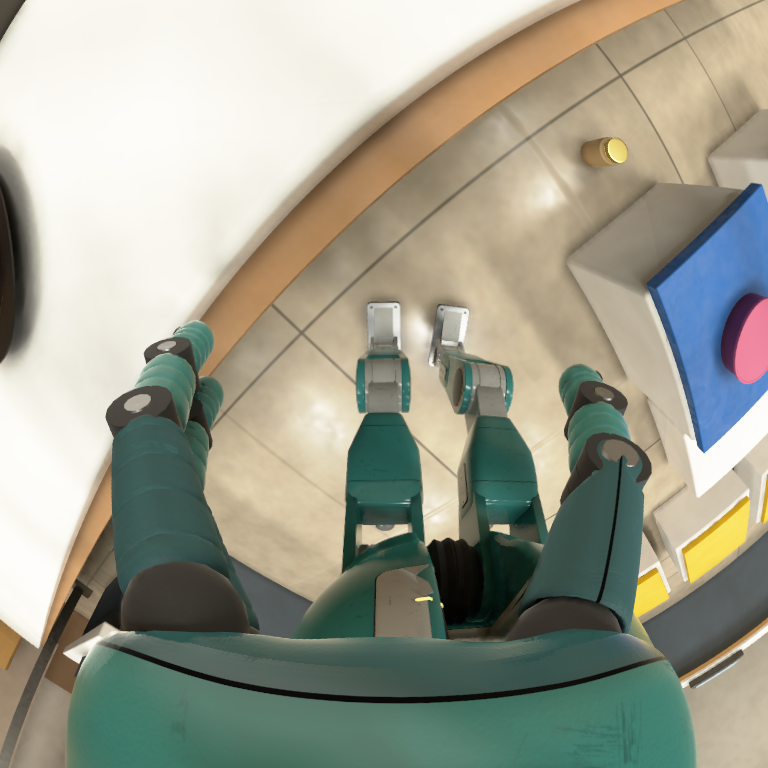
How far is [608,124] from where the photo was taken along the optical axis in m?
0.745

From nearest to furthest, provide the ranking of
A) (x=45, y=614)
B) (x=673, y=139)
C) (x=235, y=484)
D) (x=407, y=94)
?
(x=407, y=94) → (x=45, y=614) → (x=673, y=139) → (x=235, y=484)

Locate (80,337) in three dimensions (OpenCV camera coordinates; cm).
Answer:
(-20.7, -3.2, 18.4)

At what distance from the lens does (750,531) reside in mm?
1831

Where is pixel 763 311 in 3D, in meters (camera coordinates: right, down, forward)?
(0.872, -0.167, 0.486)

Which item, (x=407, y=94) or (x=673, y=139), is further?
(x=673, y=139)

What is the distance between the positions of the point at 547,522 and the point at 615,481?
5.695ft

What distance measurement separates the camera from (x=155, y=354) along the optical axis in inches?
3.65

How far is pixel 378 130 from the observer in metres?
0.168

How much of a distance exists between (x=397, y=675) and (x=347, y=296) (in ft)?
3.460

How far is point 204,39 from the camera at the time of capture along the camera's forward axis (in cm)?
10.6

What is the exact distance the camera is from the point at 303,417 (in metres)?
1.236

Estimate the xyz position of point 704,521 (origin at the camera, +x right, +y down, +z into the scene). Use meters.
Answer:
(1.623, 0.696, 1.221)

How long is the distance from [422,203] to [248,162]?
0.875 m

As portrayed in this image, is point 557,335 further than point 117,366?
Yes

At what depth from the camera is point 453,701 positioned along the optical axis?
23 mm

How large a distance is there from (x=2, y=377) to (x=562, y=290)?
125.2 centimetres

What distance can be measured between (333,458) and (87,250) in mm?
1218

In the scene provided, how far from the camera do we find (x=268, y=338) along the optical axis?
3.606ft

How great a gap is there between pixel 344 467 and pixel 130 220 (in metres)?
1.257

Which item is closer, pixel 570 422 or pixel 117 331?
pixel 570 422

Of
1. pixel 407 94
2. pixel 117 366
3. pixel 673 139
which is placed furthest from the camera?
pixel 673 139

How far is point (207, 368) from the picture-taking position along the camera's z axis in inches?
9.40
